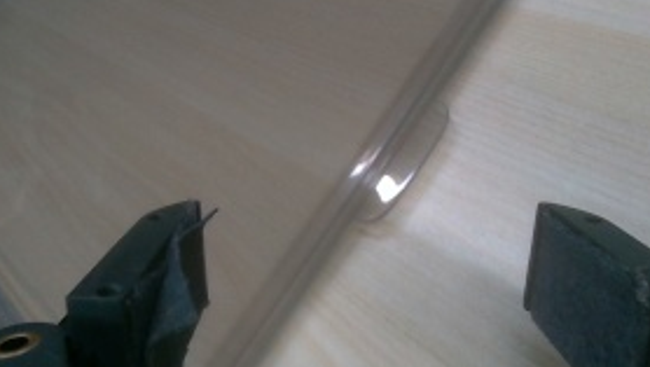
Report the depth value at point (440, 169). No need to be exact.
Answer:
Point (440, 169) sits about 0.15 m away.
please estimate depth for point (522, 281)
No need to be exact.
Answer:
It's roughly 0.13 m from the lens.
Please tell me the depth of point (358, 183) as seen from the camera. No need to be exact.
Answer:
The depth is 0.16 m.
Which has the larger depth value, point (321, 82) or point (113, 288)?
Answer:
Point (321, 82) is deeper.
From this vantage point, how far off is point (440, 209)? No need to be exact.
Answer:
It's roughly 0.14 m from the lens.
